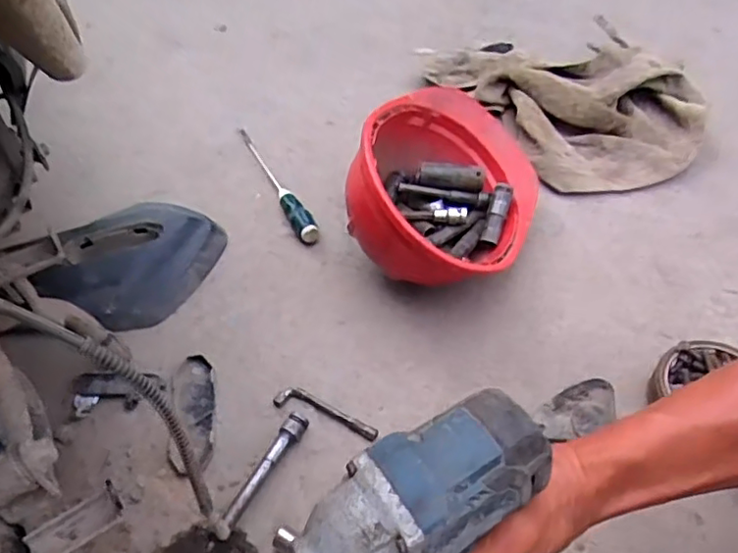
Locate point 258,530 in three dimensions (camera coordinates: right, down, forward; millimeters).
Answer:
(-104, 239, 573)

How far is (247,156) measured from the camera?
2.991ft

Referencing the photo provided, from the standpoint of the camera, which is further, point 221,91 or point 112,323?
point 221,91

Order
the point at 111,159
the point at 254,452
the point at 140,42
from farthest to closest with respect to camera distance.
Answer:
the point at 140,42
the point at 111,159
the point at 254,452

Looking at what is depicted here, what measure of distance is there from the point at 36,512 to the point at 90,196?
0.665 m

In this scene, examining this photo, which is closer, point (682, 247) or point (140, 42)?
point (682, 247)

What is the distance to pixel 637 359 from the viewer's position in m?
0.657

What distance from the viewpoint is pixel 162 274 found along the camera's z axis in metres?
0.730

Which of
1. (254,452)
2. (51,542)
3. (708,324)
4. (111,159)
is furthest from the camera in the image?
(111,159)

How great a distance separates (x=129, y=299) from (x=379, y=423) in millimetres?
332

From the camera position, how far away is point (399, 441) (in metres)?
0.292

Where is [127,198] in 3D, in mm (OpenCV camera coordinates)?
(-360, -116, 902)

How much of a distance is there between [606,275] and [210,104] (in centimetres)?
66.7

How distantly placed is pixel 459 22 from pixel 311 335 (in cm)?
70.7

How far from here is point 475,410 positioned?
0.977ft

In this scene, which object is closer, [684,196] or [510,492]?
[510,492]

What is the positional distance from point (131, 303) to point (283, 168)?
0.310 meters

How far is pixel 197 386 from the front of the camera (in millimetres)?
664

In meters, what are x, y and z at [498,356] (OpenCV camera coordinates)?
(0.142, 0.088, 0.673)

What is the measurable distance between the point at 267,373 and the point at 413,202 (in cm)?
27.8

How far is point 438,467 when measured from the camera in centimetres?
27.7

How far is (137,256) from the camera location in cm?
74.5

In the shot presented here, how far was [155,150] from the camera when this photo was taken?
0.947m
